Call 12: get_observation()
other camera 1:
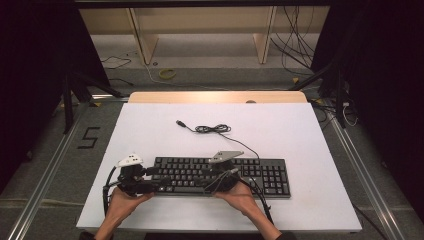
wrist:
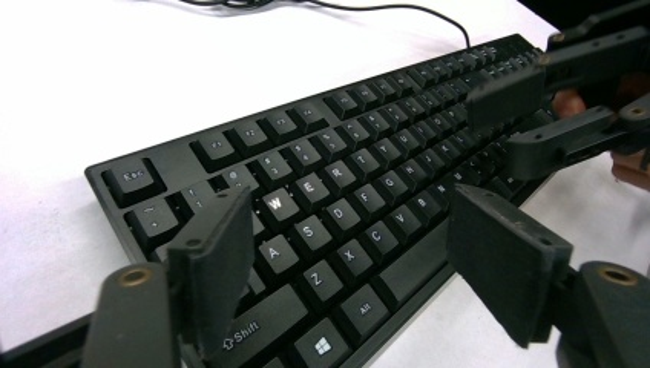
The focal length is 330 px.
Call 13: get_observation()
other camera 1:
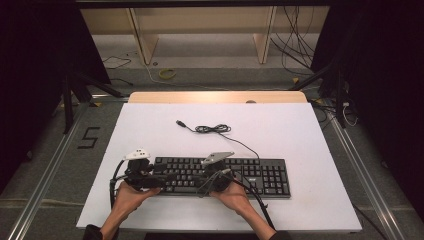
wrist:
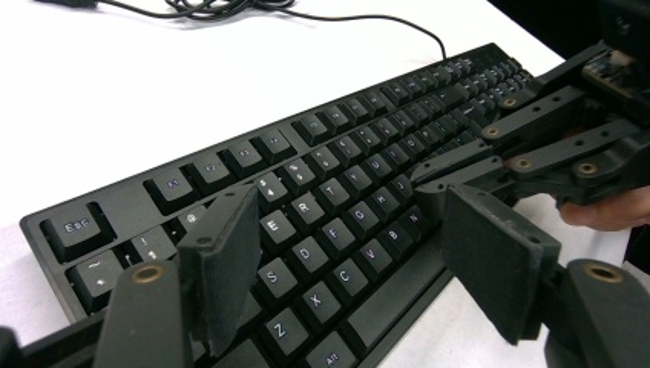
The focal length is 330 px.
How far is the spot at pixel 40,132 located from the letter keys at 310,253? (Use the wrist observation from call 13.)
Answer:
0.141 metres
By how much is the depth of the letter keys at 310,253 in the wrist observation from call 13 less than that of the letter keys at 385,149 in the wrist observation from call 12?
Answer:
0.041 metres
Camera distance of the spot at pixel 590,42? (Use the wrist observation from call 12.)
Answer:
0.171 metres
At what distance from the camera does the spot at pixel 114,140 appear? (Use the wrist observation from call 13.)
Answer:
0.169 metres
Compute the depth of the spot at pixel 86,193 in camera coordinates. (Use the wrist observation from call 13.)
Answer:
0.132 metres
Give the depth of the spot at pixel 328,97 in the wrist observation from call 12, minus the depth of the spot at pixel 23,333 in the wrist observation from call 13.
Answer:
0.087 metres
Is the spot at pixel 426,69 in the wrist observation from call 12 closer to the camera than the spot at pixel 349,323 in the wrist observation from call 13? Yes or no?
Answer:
no
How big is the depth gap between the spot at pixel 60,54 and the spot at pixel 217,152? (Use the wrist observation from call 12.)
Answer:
0.030 metres
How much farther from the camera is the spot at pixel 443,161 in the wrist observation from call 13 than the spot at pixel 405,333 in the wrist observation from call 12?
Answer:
0.033 metres
